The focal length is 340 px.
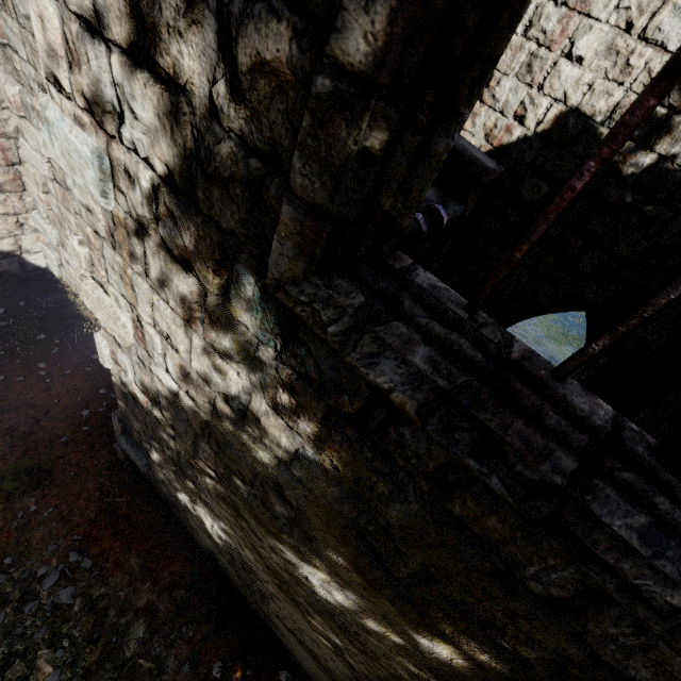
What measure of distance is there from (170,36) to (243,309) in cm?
106

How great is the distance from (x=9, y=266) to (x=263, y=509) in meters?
8.40

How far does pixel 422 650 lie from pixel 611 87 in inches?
255

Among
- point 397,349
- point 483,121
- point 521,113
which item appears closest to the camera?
point 397,349

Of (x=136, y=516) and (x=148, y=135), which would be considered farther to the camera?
(x=136, y=516)

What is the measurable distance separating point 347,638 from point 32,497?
5.12 metres

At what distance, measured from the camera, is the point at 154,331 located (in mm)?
2555

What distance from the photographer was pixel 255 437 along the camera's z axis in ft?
7.55

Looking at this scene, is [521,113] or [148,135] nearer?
[148,135]

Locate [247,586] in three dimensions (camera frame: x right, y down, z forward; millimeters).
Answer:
(-1203, 3182, 4398)

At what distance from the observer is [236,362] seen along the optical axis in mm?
2004

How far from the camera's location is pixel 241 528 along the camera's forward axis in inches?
134

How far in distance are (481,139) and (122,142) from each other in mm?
5568

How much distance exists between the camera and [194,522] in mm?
4660

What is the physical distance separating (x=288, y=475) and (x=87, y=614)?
15.0 feet

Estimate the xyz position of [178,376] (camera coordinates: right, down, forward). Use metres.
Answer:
(-1.27, 0.28, 2.67)

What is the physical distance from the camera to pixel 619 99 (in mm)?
4434

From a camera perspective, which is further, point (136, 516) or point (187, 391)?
point (136, 516)

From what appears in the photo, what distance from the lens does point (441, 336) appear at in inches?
48.2

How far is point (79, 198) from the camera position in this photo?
2.33 meters

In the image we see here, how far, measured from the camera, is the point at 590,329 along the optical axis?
5.86 metres

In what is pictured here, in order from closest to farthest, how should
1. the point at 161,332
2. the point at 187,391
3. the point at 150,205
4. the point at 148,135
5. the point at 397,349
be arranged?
the point at 397,349 < the point at 148,135 < the point at 150,205 < the point at 161,332 < the point at 187,391

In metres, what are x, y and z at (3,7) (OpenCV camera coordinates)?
(-4.27, -4.21, 4.31)
